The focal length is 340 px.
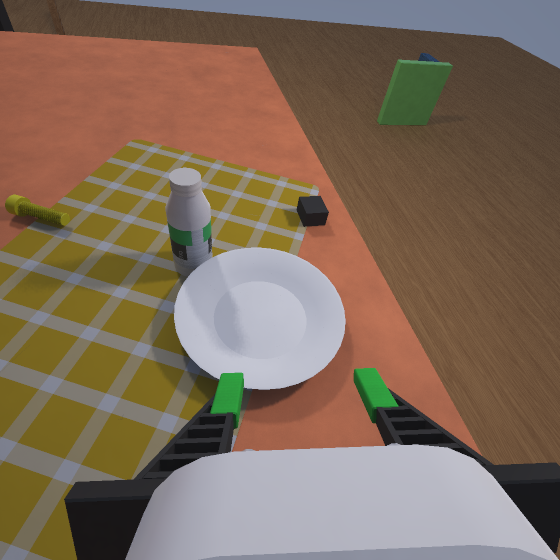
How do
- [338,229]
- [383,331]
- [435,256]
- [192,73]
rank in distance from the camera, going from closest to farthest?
[383,331] < [338,229] < [192,73] < [435,256]

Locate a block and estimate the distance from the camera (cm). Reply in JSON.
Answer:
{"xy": [312, 211], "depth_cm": 47.9}

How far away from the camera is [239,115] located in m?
0.692

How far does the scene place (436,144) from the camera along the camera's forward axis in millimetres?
2395

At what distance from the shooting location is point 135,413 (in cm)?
30.1

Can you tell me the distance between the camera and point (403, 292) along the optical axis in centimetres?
145.2

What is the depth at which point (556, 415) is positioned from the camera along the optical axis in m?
1.172

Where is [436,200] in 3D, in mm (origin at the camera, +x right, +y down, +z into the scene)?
(885, -449, 1938)

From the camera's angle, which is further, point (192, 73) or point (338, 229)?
point (192, 73)

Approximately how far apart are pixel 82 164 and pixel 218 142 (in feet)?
0.732

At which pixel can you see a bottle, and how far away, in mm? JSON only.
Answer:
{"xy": [188, 221], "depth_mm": 343}

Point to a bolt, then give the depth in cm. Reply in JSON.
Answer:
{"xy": [35, 211], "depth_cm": 42.2}

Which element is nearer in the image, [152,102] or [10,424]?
[10,424]

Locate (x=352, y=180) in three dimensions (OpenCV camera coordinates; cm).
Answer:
(41.5, -57.0, 196.5)

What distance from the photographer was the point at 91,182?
0.498 metres

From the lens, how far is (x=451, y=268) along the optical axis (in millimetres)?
1586

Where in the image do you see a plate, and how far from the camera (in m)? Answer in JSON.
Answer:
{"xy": [260, 317], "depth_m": 0.378}

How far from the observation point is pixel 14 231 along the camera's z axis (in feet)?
1.380

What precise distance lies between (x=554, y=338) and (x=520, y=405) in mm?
406

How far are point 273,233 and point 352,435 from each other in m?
0.273

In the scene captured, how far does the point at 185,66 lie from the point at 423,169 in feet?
5.736
